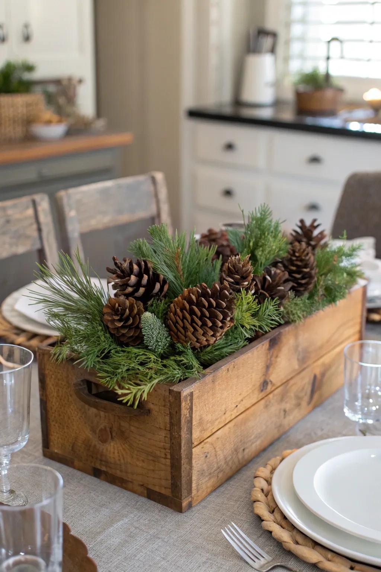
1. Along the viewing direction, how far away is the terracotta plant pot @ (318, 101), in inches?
Around 177.9in.
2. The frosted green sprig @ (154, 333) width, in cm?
Around 3.6cm.
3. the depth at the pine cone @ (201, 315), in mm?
Around 1465mm.
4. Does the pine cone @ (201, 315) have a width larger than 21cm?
No.
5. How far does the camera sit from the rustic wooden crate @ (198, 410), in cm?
Around 148.3cm.
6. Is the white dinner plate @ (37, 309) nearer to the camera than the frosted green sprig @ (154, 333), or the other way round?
The frosted green sprig.
